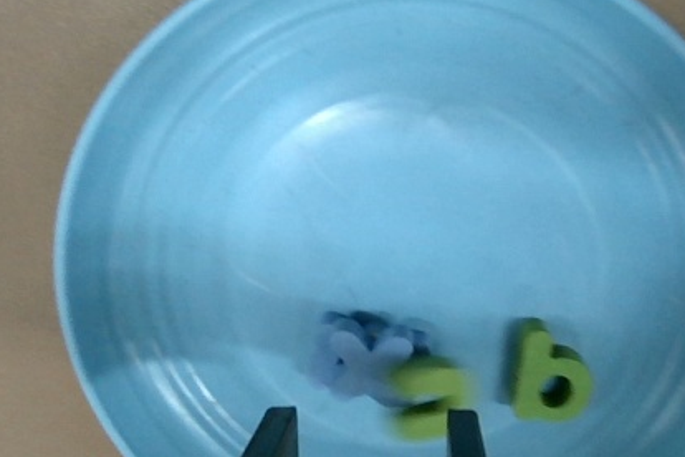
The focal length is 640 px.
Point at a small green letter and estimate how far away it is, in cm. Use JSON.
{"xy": [553, 388], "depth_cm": 20.4}
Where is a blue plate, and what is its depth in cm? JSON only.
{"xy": [439, 128], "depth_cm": 18.2}
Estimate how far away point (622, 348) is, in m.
0.198
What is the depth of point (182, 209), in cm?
18.8
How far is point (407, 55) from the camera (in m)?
0.173
